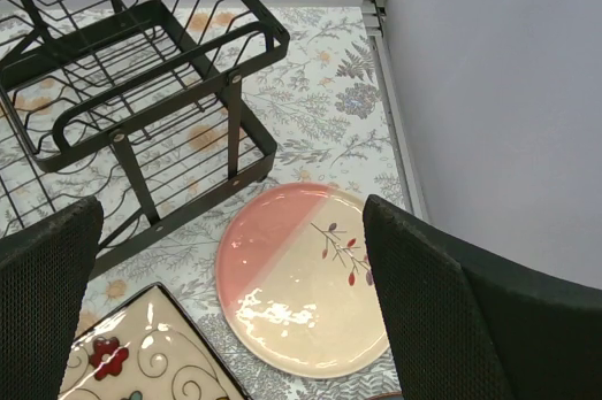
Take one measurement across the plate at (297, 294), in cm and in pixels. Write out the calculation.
True size ~ 20.5 cm
Edge pixels: (279, 186), (313, 377)
Size in pixels = sqrt((313 - 279)**2 + (377 - 186)**2) = 194 px
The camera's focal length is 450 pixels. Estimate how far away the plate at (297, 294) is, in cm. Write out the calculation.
Distance from the camera = focal length * true size / size in pixels = 450 * 20.5 / 194 = 47.6 cm
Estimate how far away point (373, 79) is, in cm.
63.3
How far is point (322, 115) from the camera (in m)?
0.603
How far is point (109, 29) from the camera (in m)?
0.604
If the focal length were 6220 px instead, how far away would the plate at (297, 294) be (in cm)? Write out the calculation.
Distance from the camera = focal length * true size / size in pixels = 6220 * 20.5 / 194 = 657.3 cm
